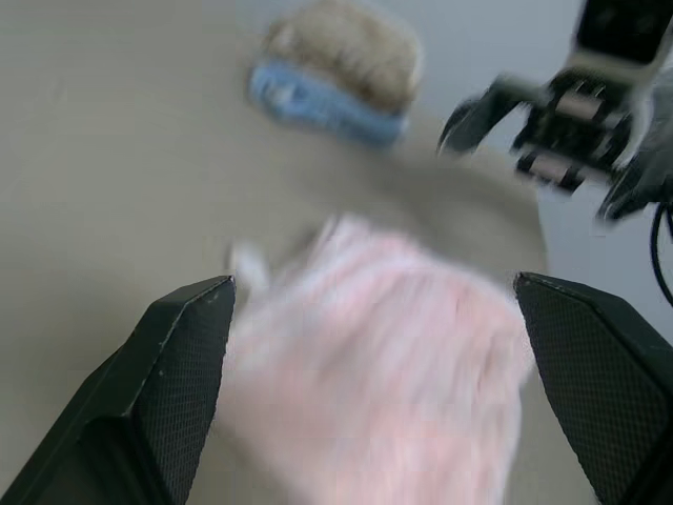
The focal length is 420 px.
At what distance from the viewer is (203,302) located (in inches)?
3.27

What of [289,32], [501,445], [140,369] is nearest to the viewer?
[140,369]

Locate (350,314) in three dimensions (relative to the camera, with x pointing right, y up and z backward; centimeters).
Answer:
(0.8, -3.4, -23.3)

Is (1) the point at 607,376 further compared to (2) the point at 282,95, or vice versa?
(2) the point at 282,95

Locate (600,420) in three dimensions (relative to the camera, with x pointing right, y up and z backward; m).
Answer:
(0.045, -0.028, -0.069)

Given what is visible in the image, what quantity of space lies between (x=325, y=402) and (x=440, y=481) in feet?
0.203

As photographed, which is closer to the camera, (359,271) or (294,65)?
(359,271)

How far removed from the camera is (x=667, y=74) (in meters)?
0.218

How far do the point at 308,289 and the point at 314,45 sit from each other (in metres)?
0.261

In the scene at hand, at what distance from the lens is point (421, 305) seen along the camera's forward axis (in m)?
0.263

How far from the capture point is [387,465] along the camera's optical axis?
176 mm

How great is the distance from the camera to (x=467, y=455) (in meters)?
0.199

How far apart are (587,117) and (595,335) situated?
196mm

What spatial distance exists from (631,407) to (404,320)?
18.7 cm

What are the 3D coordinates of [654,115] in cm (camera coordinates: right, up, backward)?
(16.6, 7.3, -21.3)

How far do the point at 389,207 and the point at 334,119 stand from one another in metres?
0.140

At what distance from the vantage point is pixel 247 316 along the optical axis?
0.203m

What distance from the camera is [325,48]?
1.250ft

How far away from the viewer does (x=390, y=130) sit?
17.31 inches

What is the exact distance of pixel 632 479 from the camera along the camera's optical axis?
62mm

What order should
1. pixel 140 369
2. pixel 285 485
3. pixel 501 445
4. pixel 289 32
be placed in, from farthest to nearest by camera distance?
pixel 289 32
pixel 501 445
pixel 285 485
pixel 140 369

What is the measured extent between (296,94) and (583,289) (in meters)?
0.368

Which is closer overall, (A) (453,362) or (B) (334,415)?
(B) (334,415)
